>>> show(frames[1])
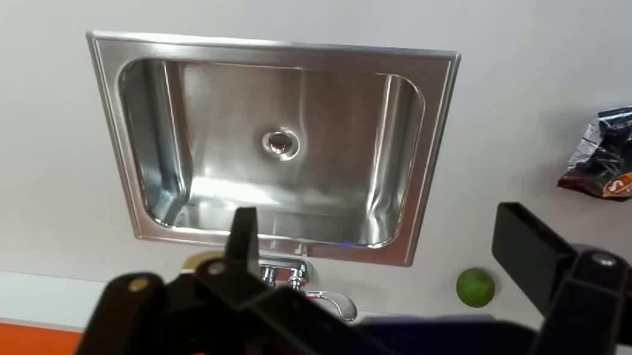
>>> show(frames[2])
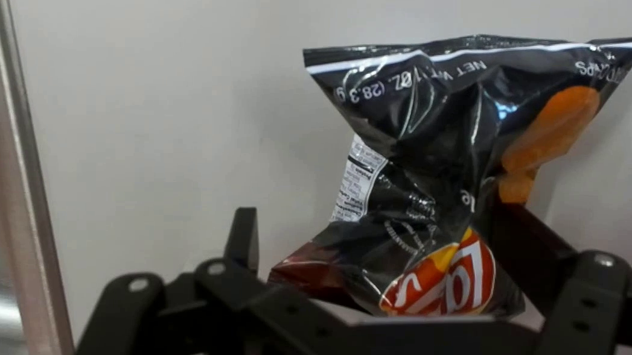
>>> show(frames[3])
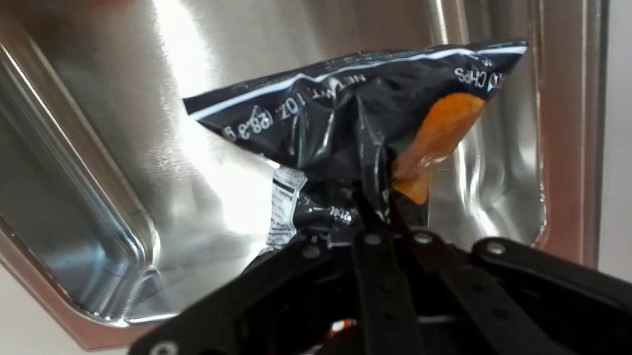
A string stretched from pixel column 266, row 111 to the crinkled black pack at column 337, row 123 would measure 2.2 centimetres.
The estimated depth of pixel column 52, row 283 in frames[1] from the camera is 83.6 centimetres.
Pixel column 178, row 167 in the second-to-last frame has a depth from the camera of 23.4 centimetres.
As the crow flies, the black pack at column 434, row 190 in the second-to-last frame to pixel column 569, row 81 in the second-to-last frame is 6.3 centimetres.
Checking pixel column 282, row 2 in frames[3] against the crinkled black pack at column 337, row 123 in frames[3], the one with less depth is the crinkled black pack at column 337, row 123 in frames[3].
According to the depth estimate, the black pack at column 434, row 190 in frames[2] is 18.9 centimetres from the camera.
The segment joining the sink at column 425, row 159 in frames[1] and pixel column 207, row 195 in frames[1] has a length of 40.0 centimetres.
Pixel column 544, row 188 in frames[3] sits 30.3 centimetres from the camera.
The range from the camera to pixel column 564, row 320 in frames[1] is 8.7 centimetres.
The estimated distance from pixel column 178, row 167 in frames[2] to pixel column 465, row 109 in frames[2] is 15.1 centimetres.
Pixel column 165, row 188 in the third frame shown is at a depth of 45.9 centimetres.
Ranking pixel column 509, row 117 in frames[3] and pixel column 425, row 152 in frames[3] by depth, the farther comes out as pixel column 509, row 117 in frames[3].
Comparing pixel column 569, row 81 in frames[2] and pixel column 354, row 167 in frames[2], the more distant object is pixel column 354, row 167 in frames[2].
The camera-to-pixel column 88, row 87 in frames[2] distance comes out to 22.1 centimetres.
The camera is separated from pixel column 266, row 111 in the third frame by 13.3 centimetres.
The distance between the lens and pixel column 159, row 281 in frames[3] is 46.1 centimetres.
